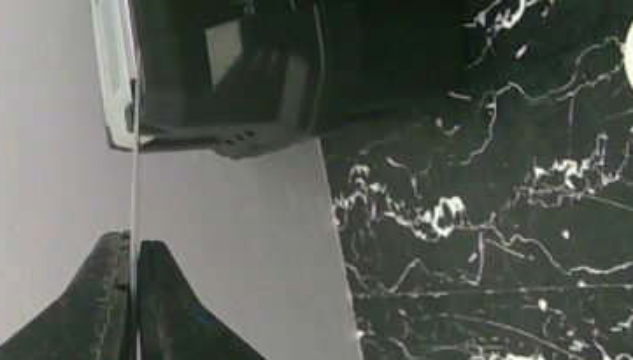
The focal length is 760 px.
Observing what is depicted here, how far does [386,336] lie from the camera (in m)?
0.65

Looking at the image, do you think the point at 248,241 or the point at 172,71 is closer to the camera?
the point at 172,71

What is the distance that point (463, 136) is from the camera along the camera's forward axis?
1.694 ft

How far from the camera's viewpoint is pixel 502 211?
0.49 meters

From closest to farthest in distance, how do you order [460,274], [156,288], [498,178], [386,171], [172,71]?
[156,288] → [172,71] → [498,178] → [460,274] → [386,171]

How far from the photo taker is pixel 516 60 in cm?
46.0

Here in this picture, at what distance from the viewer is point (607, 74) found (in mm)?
402

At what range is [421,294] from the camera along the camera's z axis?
59.0 cm

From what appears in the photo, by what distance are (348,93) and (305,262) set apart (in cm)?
28.1

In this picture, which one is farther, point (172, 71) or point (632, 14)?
point (172, 71)

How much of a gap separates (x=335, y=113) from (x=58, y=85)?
0.970 ft

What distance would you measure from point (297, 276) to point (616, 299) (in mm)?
323

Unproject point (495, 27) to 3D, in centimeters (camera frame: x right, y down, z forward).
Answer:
(10.0, -8.9, 47.2)

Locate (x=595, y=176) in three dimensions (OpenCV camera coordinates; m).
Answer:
(0.136, -0.002, 0.420)

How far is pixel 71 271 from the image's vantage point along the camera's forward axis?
0.61 meters

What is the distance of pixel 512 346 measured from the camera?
0.50m

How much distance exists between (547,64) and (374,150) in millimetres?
206

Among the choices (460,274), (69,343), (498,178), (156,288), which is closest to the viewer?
(69,343)

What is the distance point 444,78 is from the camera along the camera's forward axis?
49.8cm

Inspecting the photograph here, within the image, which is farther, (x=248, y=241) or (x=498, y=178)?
(x=248, y=241)

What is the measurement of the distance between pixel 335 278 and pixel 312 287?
0.02m

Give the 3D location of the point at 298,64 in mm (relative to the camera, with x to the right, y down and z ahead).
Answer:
(-11, -65, 432)
